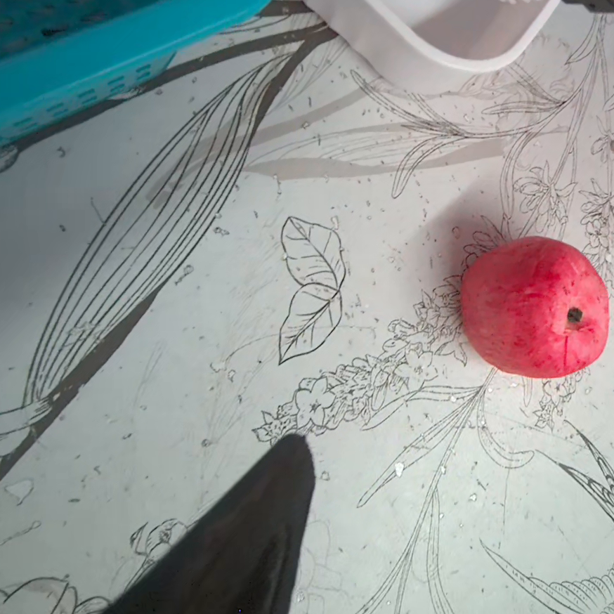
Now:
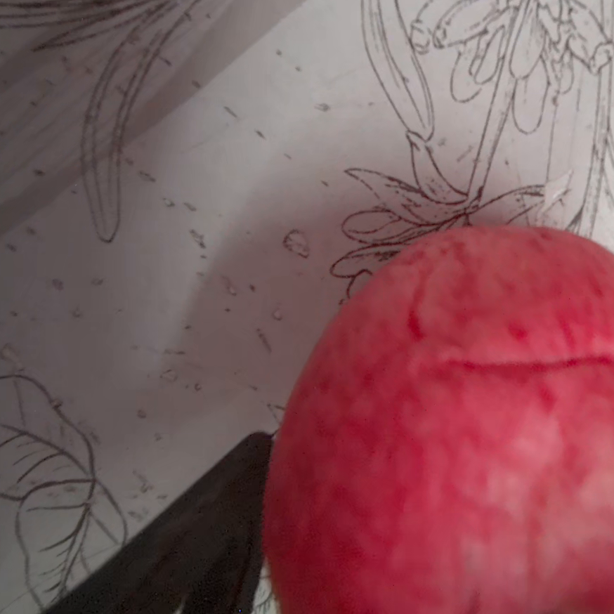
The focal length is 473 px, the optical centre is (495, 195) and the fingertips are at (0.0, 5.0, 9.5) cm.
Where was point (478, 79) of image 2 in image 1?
[528, 207]
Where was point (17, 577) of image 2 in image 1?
[277, 325]
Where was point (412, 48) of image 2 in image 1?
[513, 188]
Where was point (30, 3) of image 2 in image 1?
[407, 111]
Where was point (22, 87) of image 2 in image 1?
[391, 133]
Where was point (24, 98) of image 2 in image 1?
[390, 137]
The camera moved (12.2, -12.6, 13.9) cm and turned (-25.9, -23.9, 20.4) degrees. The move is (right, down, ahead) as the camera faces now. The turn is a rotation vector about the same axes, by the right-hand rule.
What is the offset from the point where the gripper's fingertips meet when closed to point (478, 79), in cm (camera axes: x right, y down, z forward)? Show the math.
Same point in image 1: (528, 207)
Lens distortion: small
Corrected for the turn = (528, 207) rotated by (25.9, 23.9, -20.4) degrees = (719, -91)
Disparity in x = 719 − 478 = 241 px
Pixels from centre = 719 − 495 = 224 px
Depth = (focal length × move right − pixels from centre × move ahead) / disparity = (473 × 12.2 − 224 × 13.9) / 241 = (5770.6 − 3113.6) / 241 = 2657 / 241 = 11.0 cm
Right of the camera ≈ -0.4 cm
Down from the camera ≈ -2.5 cm
Offset = (right, down, depth) − fingertips = (-0.4, -2.5, 11.0) − (0.0, 5.0, 9.5) = (-0.4, -7.5, 1.5) cm
Between the fingers? no
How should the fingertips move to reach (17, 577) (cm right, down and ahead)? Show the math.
Same point in image 1: (277, 325)
Lens distortion: small
Corrected for the turn = (277, 325) rotated by (25.9, 23.9, -20.4) degrees = (506, 134)
Disparity in x = 506 − 17 = 489 px
Pixels from centre = 506 − 495 = 11 px
Depth = (focal length × move right − pixels from centre × move ahead) / disparity = (473 × 12.2 − 11 × 13.9) / 489 = (5770.6 − 152.9) / 489 = 5617.7 / 489 = 11.5 cm
Right of the camera ≈ -11.7 cm
Down from the camera ≈ 8.8 cm
Offset = (right, down, depth) − fingertips = (-11.7, 8.8, 11.5) − (0.0, 5.0, 9.5) = (-11.7, 3.8, 2.0) cm
Between the fingers? no
